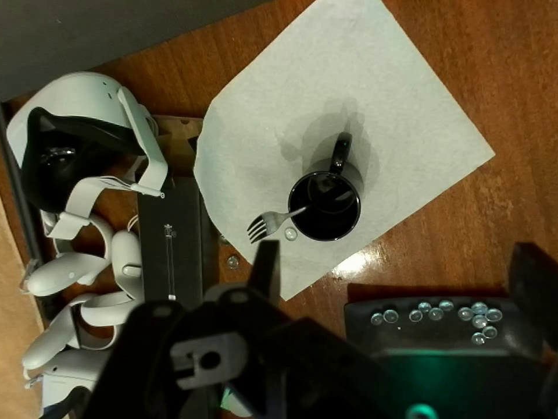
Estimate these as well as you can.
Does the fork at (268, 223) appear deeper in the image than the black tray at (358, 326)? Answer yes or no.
No.
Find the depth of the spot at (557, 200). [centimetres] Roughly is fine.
50 cm.
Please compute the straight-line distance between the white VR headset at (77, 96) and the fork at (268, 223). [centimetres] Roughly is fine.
29 cm.
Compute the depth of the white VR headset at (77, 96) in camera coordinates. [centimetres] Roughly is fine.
54 cm.
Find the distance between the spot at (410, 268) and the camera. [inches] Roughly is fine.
22 in.
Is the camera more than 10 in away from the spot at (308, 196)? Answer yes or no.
Yes.
